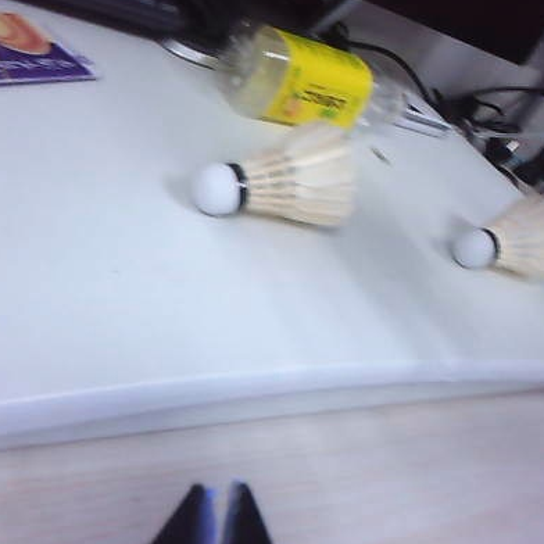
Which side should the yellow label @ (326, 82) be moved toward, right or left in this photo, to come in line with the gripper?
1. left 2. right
1. left

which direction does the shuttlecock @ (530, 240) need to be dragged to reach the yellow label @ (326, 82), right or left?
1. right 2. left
2. left

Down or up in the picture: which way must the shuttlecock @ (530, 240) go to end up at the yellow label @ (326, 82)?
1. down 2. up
2. up

